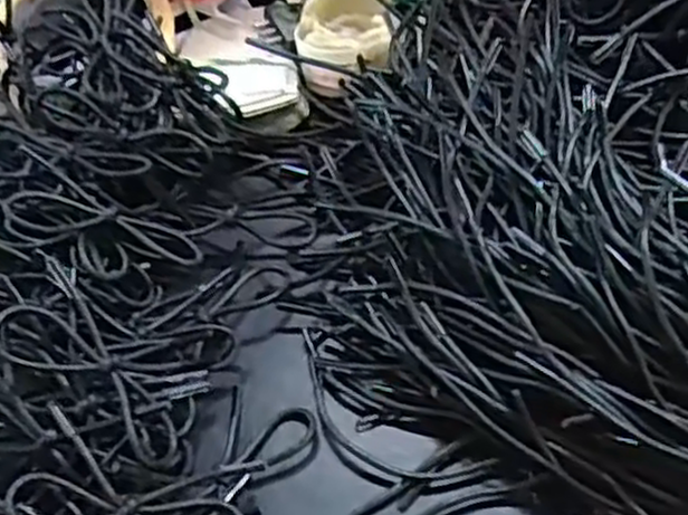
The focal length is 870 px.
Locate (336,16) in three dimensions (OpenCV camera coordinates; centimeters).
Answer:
(-0.3, -11.4, 41.5)

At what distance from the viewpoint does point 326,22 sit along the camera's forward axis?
0.414m

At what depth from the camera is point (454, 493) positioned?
0.967ft

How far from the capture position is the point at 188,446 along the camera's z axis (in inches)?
12.09

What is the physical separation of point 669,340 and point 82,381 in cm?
19.3

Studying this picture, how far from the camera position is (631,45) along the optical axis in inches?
13.22

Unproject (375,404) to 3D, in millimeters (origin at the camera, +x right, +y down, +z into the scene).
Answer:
(11, 53, 312)

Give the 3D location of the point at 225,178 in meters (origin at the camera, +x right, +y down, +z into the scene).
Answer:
(-0.053, -0.035, 0.389)

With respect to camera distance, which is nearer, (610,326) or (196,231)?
(610,326)

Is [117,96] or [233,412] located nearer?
[233,412]

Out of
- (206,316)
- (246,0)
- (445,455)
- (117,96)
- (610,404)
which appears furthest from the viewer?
(246,0)

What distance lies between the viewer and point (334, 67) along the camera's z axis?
0.392 meters

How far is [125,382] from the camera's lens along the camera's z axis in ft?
0.962

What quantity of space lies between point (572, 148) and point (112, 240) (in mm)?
178

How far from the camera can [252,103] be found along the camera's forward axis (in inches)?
15.46

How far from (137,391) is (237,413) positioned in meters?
0.041

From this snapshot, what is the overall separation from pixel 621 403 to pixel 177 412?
15.1cm

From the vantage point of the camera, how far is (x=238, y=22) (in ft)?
1.430

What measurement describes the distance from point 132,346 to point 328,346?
7.3cm

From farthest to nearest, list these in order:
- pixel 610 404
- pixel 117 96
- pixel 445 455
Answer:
pixel 117 96 > pixel 445 455 > pixel 610 404

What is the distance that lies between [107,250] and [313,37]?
139mm

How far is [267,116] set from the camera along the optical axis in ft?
1.312

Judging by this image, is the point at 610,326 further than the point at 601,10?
No
